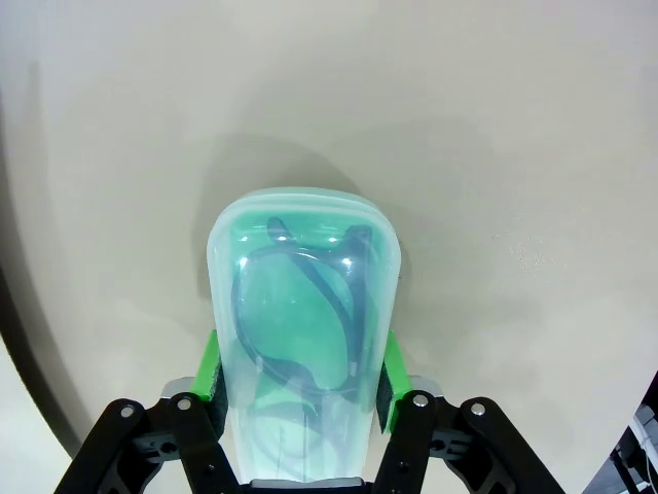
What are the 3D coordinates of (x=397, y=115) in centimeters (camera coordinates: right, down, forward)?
(2.3, -4.7, 12.0)

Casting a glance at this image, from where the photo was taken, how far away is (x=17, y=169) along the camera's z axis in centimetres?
12.7

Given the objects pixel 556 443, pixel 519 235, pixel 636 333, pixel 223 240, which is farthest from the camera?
pixel 556 443

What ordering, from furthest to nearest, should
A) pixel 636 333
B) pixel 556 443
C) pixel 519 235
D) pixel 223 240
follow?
1. pixel 556 443
2. pixel 636 333
3. pixel 519 235
4. pixel 223 240

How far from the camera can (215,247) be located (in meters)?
0.115

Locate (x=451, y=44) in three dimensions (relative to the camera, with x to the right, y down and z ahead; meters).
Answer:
(0.042, -0.071, 0.108)

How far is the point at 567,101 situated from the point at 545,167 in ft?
0.092

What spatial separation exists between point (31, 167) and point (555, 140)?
223 mm

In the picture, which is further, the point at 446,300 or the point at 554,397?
the point at 554,397

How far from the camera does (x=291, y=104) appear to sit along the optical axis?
0.119 m

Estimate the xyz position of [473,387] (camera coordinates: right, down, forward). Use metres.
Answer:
(0.073, 0.068, 0.171)

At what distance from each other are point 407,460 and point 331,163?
97 mm

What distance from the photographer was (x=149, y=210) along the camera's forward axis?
13.5cm

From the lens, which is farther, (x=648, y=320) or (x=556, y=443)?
(x=556, y=443)

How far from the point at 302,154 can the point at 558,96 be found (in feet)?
0.328

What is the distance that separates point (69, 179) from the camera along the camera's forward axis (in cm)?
13.0

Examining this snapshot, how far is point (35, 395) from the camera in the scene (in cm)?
18.1

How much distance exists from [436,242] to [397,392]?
2.33 inches

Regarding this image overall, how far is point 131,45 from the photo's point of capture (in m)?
0.108

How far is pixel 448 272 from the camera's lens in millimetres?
144

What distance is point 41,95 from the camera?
11.3cm

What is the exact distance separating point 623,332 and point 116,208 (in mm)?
262
